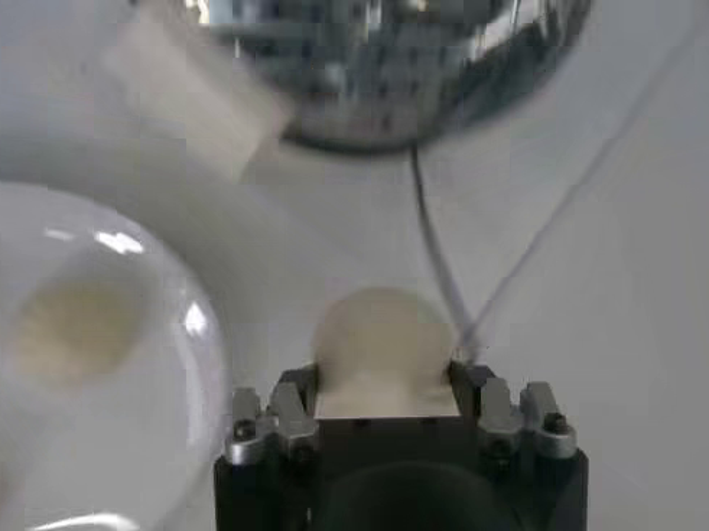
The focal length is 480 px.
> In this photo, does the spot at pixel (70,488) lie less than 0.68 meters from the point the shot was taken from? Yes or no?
yes
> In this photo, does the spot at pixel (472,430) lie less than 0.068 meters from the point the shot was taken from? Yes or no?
no
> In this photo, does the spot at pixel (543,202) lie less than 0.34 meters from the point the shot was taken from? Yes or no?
no
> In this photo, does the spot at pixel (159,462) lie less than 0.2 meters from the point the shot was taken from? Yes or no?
no
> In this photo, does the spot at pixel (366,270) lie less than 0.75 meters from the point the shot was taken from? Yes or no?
yes
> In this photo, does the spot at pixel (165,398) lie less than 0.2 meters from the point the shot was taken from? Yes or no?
no
